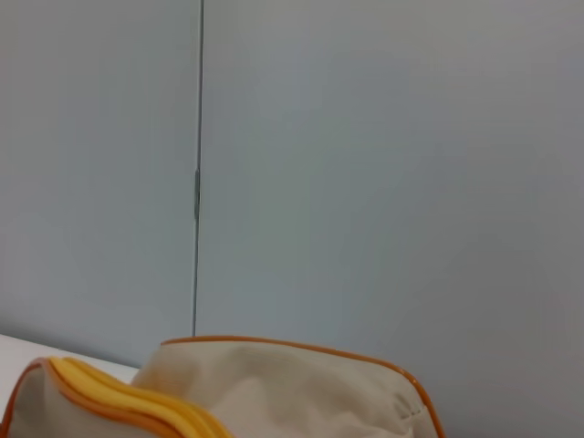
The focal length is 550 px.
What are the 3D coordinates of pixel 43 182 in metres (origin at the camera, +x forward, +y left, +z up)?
(0.687, 0.314, 0.047)

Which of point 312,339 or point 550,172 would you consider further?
point 312,339

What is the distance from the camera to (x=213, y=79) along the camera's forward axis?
55.7 centimetres

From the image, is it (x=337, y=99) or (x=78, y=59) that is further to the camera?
(x=78, y=59)

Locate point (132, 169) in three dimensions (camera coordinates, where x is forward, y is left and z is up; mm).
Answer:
(619, 185, 57)

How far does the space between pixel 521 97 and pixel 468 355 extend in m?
0.21

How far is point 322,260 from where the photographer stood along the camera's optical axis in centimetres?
52.1

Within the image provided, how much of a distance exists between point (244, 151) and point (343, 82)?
123 mm

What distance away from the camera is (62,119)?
2.173 ft

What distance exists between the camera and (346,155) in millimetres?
493

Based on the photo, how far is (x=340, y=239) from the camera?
0.51m

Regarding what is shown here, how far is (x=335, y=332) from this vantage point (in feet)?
1.72

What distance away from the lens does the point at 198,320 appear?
0.60 metres

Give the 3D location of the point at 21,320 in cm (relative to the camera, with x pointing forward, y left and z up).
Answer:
(73.2, 36.3, -13.2)

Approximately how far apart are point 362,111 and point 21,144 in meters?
0.46

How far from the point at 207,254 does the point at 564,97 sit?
0.36 m

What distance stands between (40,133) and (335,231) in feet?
1.33

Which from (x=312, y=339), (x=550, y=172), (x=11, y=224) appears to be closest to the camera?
(x=550, y=172)

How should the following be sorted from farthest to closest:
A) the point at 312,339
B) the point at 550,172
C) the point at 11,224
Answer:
the point at 11,224
the point at 312,339
the point at 550,172

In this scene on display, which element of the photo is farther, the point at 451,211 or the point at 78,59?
the point at 78,59

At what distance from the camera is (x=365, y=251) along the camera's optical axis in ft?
1.64

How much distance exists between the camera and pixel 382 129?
1.558ft

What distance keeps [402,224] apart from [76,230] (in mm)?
406
